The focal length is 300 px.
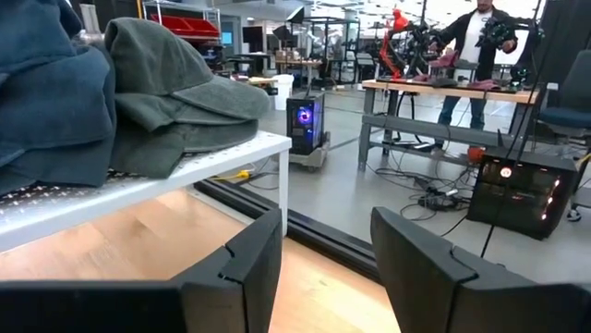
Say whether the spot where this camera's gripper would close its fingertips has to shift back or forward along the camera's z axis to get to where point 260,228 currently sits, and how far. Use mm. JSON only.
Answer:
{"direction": "back", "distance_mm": 25}

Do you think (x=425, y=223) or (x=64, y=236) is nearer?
(x=64, y=236)

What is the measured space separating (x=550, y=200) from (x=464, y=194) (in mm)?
585

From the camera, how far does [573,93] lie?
212.8 centimetres

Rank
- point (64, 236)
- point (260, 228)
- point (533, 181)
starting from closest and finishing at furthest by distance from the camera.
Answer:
point (260, 228)
point (64, 236)
point (533, 181)

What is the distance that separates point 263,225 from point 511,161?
7.141 ft

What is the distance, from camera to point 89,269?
1.040 feet

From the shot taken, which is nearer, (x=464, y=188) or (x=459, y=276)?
(x=459, y=276)

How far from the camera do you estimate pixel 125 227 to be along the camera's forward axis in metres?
0.389

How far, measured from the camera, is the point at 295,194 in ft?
7.305

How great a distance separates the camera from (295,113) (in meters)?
2.684

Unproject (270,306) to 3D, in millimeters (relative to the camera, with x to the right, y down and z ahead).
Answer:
(-8, 39, 84)

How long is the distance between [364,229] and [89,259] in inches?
65.94

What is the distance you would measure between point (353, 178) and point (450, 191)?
75.6 centimetres

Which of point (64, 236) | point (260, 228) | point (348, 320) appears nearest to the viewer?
point (260, 228)

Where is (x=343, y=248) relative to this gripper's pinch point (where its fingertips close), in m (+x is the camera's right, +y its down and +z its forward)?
(0.044, 0.077, 0.247)

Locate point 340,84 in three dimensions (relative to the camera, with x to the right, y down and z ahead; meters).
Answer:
(0.673, -1.302, 4.649)

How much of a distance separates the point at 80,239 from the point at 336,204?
6.073 feet

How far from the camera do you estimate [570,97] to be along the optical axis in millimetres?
2141

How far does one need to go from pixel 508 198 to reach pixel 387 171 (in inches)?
38.87

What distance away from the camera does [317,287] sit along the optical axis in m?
0.307

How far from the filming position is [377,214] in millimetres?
99

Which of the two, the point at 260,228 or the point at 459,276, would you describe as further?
the point at 260,228

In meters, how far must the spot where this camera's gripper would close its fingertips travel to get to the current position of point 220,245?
0.287

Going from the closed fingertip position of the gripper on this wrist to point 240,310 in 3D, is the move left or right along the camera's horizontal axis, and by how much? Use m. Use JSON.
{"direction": "left", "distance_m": 0.021}

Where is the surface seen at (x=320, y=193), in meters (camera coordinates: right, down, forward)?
(0.179, 0.193, 2.256)

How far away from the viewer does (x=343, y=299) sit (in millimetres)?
291
